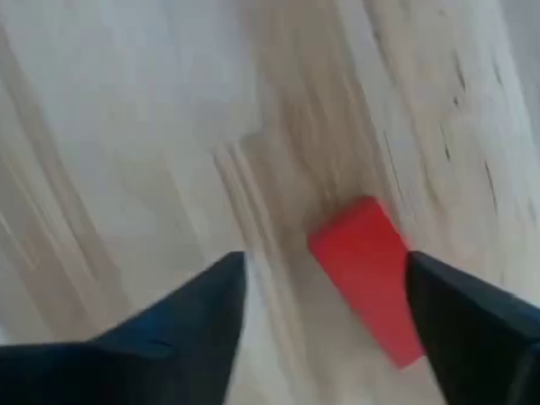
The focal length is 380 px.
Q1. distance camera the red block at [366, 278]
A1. The red block at [366, 278] sits about 5.5 inches away.

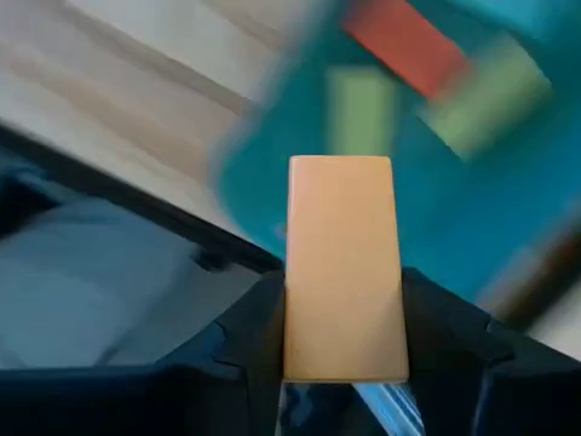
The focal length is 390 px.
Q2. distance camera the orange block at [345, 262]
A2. The orange block at [345, 262] sits about 4.1 inches away.

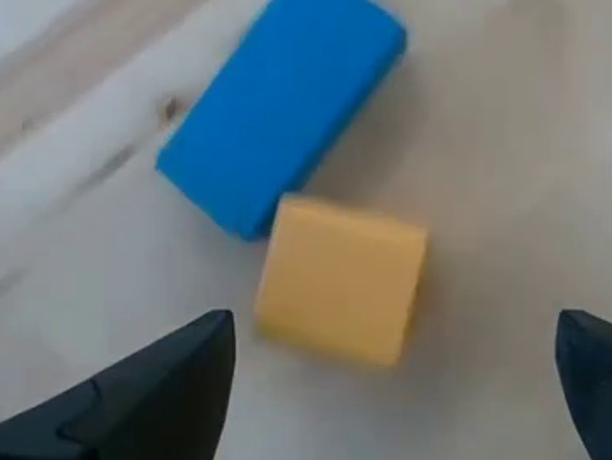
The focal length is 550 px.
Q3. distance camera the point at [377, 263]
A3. The point at [377, 263] sits about 4.2 inches away.

